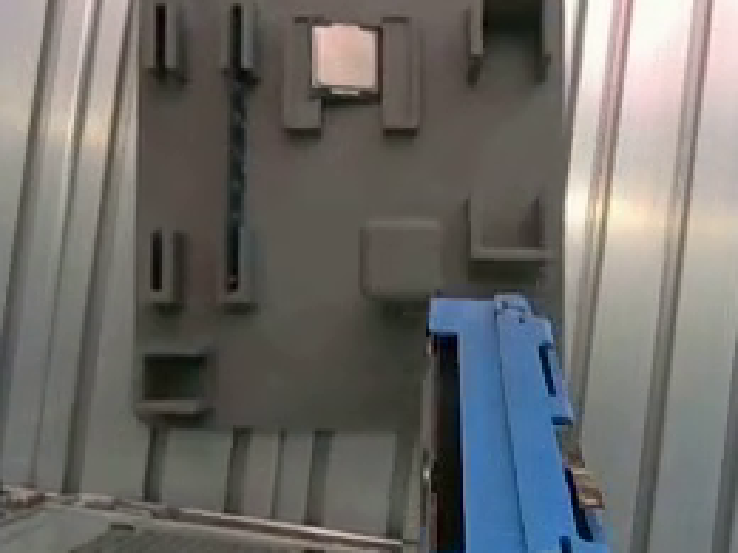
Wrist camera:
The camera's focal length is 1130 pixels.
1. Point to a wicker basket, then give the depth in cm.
not found
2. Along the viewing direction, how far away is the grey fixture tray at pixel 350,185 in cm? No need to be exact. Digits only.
55
